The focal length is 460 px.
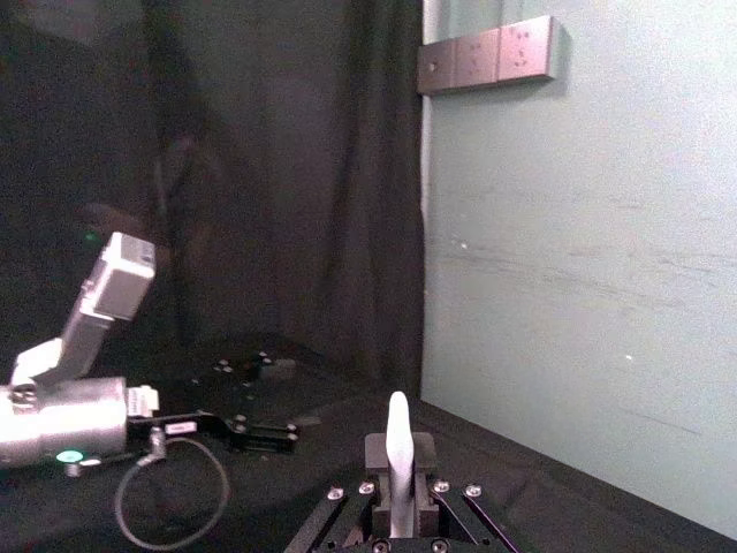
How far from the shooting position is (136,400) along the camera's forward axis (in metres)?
0.359

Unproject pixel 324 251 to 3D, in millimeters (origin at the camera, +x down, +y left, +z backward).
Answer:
(-52, 89, -924)

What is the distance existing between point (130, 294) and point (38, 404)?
116mm

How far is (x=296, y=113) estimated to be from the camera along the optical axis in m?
0.834

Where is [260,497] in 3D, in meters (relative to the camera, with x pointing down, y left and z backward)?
(0.219, 0.106, -0.448)

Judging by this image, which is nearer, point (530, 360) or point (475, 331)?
point (530, 360)

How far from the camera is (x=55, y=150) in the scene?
2.142 ft

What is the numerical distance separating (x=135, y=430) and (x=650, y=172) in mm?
732

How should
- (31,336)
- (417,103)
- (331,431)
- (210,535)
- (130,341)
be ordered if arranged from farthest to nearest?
(417,103) > (130,341) > (31,336) > (331,431) > (210,535)

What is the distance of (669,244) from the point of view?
2.175 feet

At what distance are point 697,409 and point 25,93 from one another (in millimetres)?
1061

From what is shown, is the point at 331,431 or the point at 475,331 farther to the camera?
the point at 475,331

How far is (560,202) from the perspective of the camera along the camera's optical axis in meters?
0.766

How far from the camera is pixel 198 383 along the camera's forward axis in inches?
15.75

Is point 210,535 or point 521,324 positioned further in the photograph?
point 521,324

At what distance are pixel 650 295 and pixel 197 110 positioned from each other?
77.7 cm

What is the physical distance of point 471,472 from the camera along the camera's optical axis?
48.2cm

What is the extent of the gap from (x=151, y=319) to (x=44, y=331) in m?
0.154

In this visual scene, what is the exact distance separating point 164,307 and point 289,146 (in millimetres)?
368

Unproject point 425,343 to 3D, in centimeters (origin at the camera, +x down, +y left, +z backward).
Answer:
(14.9, -12.9, -101.5)

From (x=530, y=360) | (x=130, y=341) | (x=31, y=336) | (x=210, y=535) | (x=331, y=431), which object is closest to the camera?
(x=210, y=535)

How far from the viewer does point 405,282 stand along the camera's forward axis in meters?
0.955

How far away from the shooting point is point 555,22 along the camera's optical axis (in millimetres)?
707
